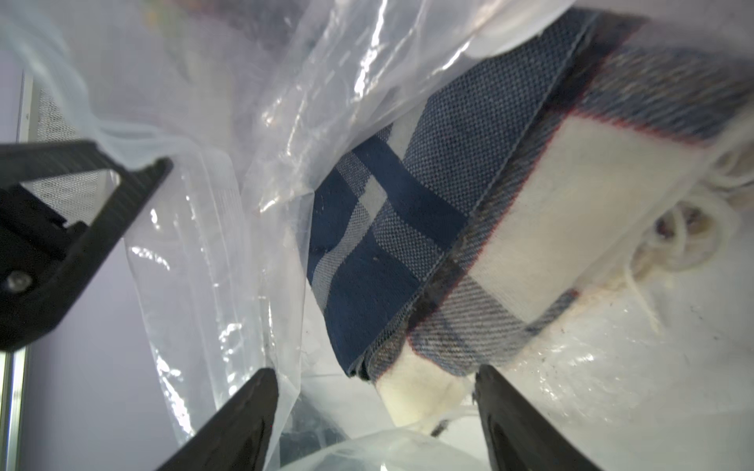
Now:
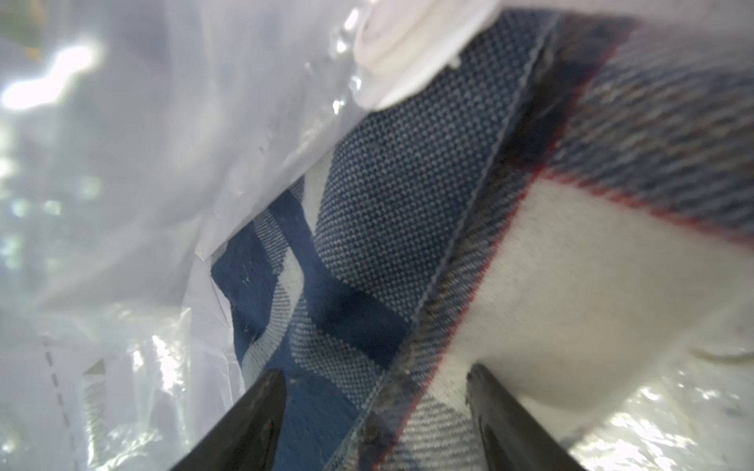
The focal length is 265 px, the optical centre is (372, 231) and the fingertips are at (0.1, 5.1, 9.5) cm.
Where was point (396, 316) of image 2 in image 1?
[458, 212]
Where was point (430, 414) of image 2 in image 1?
[466, 289]
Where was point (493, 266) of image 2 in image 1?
[530, 178]
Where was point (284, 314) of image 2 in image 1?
[362, 224]
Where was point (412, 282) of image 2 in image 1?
[473, 188]
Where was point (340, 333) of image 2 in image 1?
[416, 224]
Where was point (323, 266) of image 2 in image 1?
[410, 176]
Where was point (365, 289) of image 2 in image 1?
[439, 193]
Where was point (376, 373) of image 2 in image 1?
[437, 253]
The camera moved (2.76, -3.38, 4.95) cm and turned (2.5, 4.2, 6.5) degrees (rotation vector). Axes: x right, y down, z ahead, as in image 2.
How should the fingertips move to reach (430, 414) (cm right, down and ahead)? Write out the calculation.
Match in image 1: (466, 289)
Lens distortion: small
Without the rotation = (466, 289) rotated by (-2.5, -4.2, -6.5) degrees = (452, 290)
Shift in y = 290 - 414 = -124 px
Pixels from centre = 290 - 231 = 59 px
Depth = (focal length × move down - pixels from centre × move ahead) / shift = (265 × (-3.38) - 59 × 4.95) / (-124) = (-895.7 - 292.05) / (-124) = -1187.75 / (-124) = 9.6 cm
Right of the camera ≈ 2.1 cm
Down from the camera ≈ 6.2 cm
Offset = (right, down, depth) - fingertips = (2.1, 6.2, 9.6) - (0.1, 5.1, 9.5) = (2.0, 1.1, 0.1) cm
Between the fingers? maybe
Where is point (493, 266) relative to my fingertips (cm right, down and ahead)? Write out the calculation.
Match in image 1: (530, 178)
Lens distortion: small, but non-square pixels can throw off triangulation
Estimated depth ≈ 8.1 cm
Right of the camera = (x - centre x) × depth / focal length = (493 - 372) × 8.1 / 265 = 3.7 cm
Down from the camera = (y - centre y) × depth / focal length = (266 - 231) × 8.1 / 265 = 1.1 cm
Offset = (right, down, depth) - fingertips = (3.7, 1.1, 8.1) - (0.1, 5.1, 9.5) = (3.6, -4.0, -1.4) cm
Between the fingers? no
